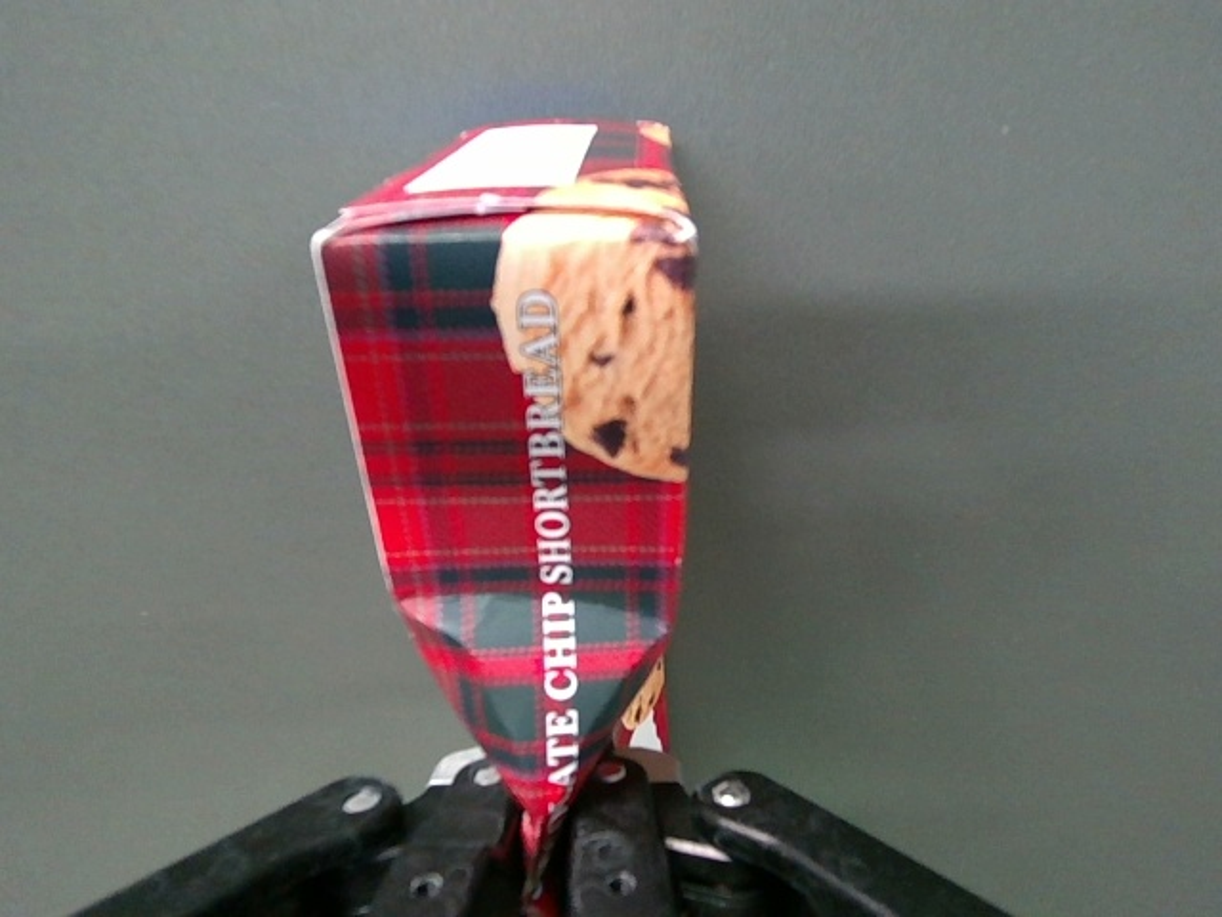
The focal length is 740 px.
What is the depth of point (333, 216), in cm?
16.4
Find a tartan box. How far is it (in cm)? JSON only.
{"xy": [527, 516], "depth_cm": 9.2}
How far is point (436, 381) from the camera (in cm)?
8.4
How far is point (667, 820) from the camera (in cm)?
11.1
